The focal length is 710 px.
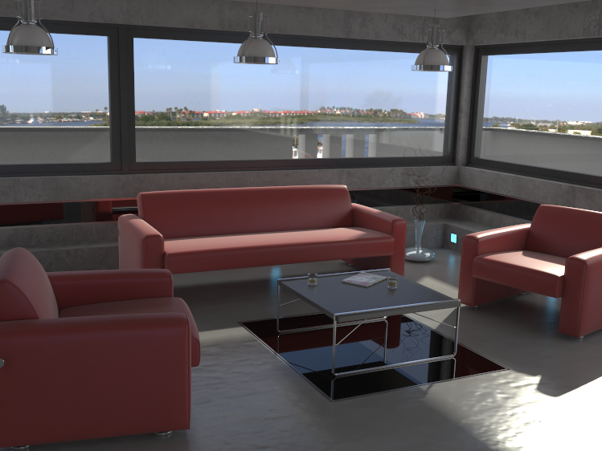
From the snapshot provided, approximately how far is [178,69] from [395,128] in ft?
9.19

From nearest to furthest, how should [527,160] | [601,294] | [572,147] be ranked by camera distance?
[601,294] < [572,147] < [527,160]

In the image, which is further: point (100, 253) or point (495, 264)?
point (100, 253)

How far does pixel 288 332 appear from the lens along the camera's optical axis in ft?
18.3

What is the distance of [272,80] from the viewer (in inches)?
314

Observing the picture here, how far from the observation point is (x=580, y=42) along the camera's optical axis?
24.3 ft

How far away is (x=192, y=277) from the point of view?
7.13m

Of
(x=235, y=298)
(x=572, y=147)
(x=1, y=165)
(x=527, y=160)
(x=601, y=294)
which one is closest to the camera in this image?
(x=601, y=294)

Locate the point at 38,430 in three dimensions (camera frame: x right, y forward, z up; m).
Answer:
(-1.35, 3.63, -1.05)

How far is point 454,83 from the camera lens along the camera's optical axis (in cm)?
898

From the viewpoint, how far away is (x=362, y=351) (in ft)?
17.1

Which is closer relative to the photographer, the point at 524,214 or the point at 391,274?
the point at 391,274

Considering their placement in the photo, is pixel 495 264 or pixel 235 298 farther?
pixel 235 298

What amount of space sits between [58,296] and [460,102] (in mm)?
6073

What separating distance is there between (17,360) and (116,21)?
173 inches

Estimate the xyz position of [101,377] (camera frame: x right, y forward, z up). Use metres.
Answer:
(-1.03, 3.66, -0.79)

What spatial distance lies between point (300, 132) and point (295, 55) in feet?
2.83

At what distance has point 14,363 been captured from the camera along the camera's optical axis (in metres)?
3.53

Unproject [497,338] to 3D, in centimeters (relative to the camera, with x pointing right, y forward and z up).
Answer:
(155, 559, -89)

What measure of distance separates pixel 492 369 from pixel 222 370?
1870 mm

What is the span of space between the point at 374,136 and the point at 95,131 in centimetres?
330

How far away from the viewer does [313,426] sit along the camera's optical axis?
4028 mm

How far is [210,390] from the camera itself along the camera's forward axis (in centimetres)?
447
